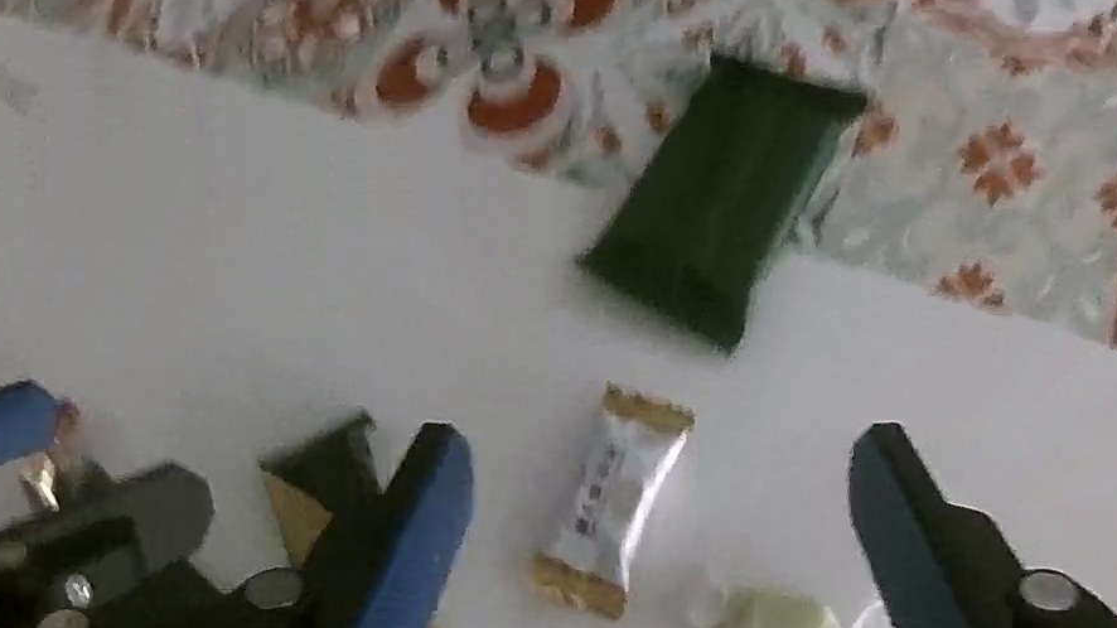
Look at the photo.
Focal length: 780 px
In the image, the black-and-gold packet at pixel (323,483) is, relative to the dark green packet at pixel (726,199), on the left.
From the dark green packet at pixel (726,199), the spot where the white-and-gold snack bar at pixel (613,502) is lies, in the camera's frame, 3.0 centimetres left, 7.6 centimetres down and 3.3 centimetres back.
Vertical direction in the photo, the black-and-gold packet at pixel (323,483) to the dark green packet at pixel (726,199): up.
